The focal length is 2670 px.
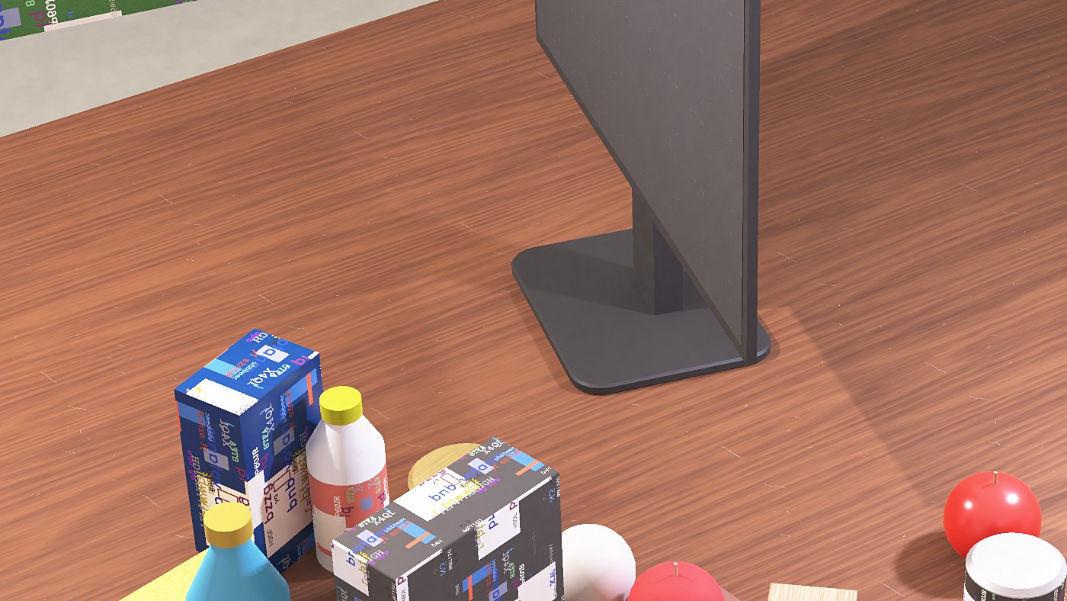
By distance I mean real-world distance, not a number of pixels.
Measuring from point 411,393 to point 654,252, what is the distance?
229 millimetres

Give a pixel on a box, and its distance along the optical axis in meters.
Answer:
(254, 440), 1.884 meters

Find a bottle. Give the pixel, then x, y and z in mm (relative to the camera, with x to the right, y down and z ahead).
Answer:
(344,469), at (-135, 121, 1906)

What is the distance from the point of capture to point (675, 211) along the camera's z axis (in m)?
2.06

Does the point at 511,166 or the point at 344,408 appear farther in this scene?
the point at 511,166

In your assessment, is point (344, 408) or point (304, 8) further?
point (304, 8)

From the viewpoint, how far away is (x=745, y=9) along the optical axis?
1.80 m

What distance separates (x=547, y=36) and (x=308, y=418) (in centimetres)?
54.7

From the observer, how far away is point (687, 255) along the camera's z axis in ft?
6.72

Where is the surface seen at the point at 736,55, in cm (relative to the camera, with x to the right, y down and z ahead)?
(14.0, -16.9, 183.6)

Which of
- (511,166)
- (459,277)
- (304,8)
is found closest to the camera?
(459,277)

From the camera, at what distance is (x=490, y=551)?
1.69 metres

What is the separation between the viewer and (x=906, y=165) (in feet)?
7.93

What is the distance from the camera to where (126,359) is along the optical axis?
2.21 meters

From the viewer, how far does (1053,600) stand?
1742mm

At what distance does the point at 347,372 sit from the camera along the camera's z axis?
85.72 inches

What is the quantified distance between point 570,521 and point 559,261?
34.5cm

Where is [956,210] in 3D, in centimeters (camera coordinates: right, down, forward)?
(37.3, -8.0, 235.0)

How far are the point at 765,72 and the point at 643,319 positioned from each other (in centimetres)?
45.4
